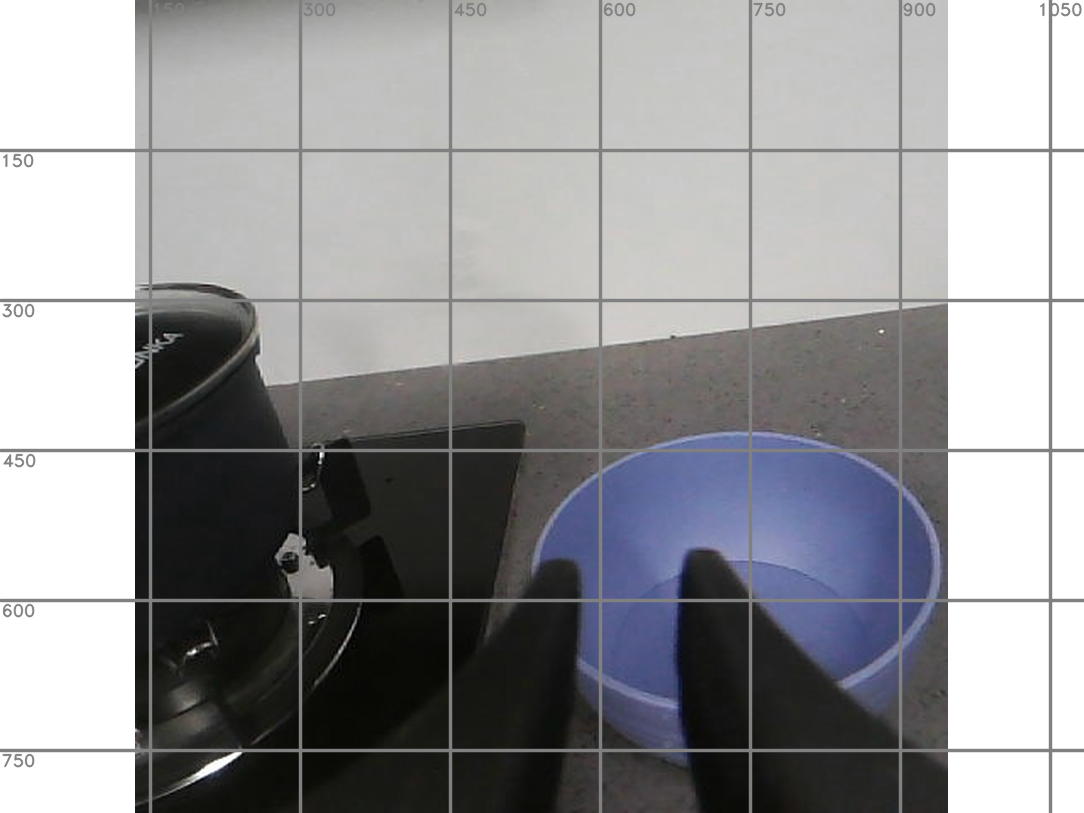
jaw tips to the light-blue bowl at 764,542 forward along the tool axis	233 millimeters
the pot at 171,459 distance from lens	294 millimeters
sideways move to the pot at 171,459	161 millimeters left
